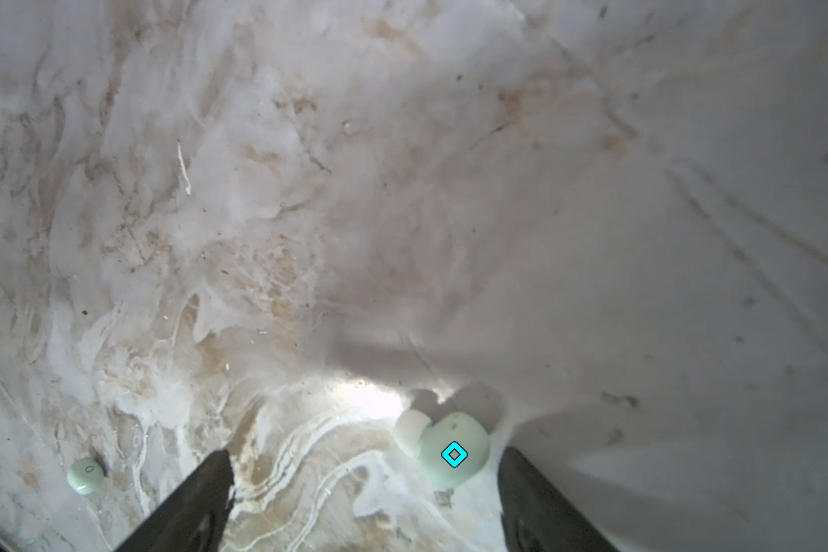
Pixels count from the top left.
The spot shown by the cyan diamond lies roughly 2.7 cm from the fingertips.
